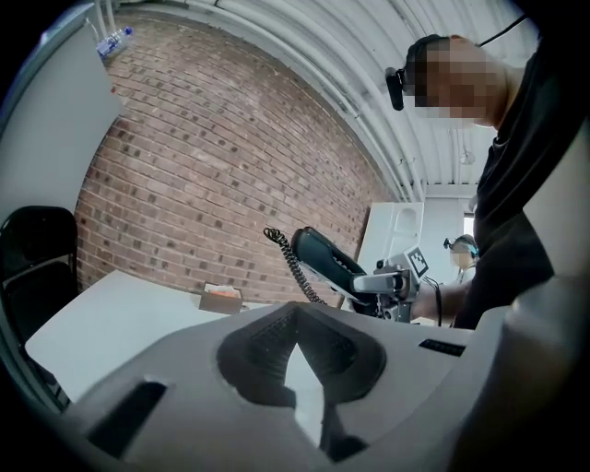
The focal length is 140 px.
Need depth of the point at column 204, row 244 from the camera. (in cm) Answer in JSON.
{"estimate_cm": 65.6}
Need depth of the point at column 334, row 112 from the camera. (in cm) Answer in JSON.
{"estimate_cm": 109.7}
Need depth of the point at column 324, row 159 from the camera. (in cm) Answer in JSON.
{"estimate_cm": 107.2}
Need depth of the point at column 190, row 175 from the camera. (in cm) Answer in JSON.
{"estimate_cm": 57.6}
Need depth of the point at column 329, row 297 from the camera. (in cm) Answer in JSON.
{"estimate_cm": 129.3}
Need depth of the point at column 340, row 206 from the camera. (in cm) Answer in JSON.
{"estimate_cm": 123.6}
